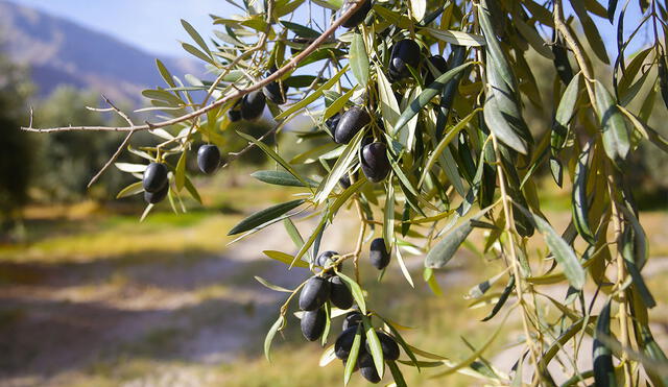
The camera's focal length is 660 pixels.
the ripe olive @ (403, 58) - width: 1.5 centimeters
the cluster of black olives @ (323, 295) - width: 3.1 centimeters
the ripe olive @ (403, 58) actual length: 2.5 centimeters
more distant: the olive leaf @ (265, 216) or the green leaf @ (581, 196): the olive leaf
